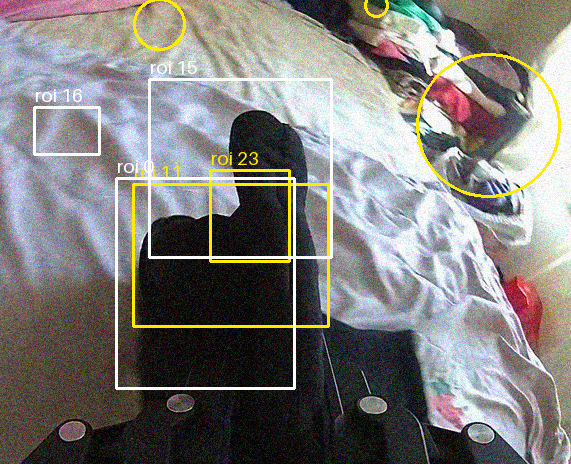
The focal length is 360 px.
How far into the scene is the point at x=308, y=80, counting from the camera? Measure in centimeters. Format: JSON {"value_cm": 79}
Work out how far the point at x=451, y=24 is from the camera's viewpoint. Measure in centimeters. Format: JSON {"value_cm": 142}
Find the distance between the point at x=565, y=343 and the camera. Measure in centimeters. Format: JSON {"value_cm": 117}
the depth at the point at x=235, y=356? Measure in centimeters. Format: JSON {"value_cm": 9}
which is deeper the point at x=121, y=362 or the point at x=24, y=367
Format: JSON {"value": "point at x=121, y=362"}
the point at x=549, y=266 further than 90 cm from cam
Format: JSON {"value": true}
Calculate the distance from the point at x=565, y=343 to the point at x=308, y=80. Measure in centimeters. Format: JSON {"value_cm": 153}
